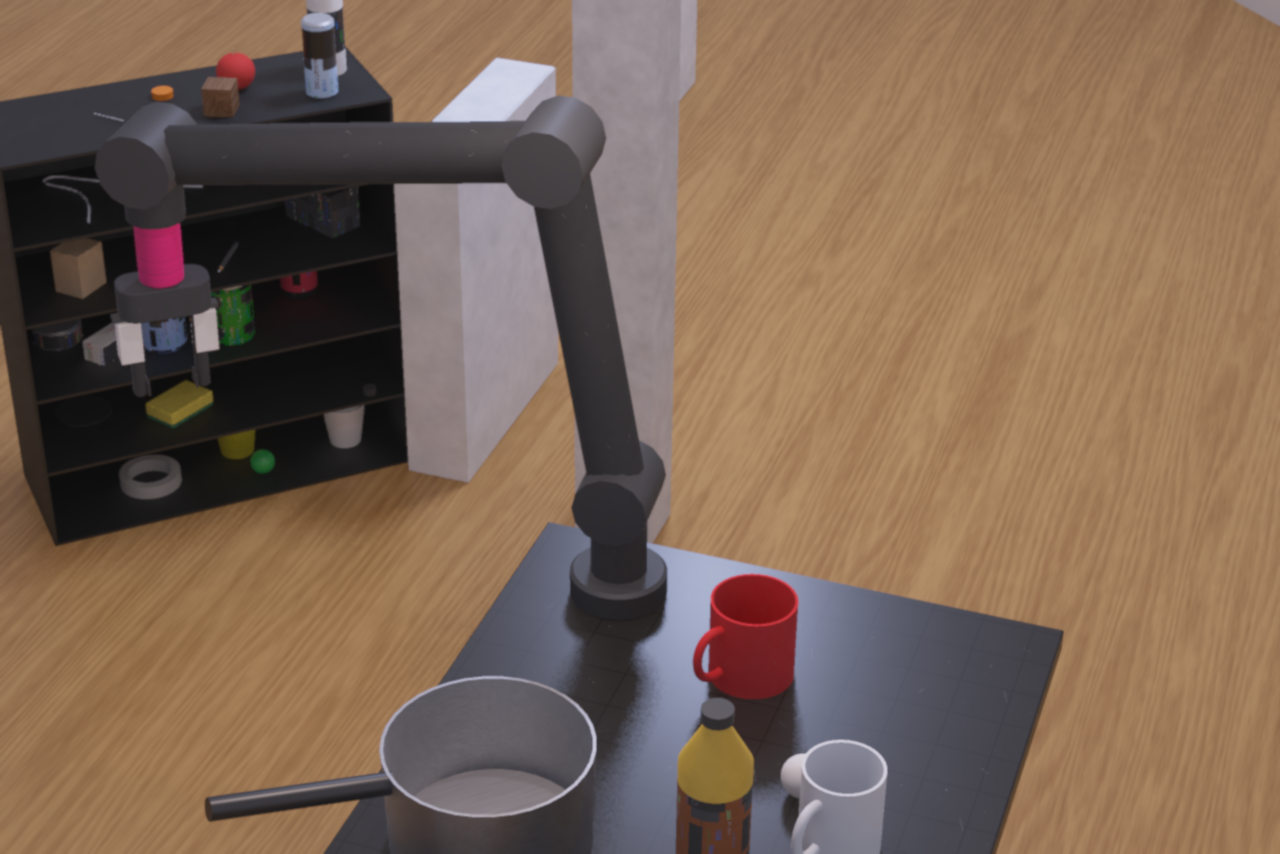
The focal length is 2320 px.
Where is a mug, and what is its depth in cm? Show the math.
Position in the image: (840, 800)
Edge pixels: (800, 795), (884, 802)
Size in pixels = √((884 - 800)² + (802 - 795)²) = 84 px
Actual size ≈ 7.7 cm
Distance from the camera = focal length × actual size / size in pixels = 2320 × 7.7 / 84 = 212.7 cm
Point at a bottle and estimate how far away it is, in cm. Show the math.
Position in the image: (714, 786)
Edge pixels: (677, 775), (752, 777)
Size in pixels = √((752 - 677)² + (777 - 775)²) = 75 px
Actual size ≈ 6.7 cm
Distance from the camera = focal length × actual size / size in pixels = 2320 × 6.7 / 75 = 207.3 cm
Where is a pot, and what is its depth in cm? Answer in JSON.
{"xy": [467, 772], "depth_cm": 227.4}
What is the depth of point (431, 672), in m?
3.715
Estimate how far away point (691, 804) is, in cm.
207.9
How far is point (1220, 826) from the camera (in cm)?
342.6
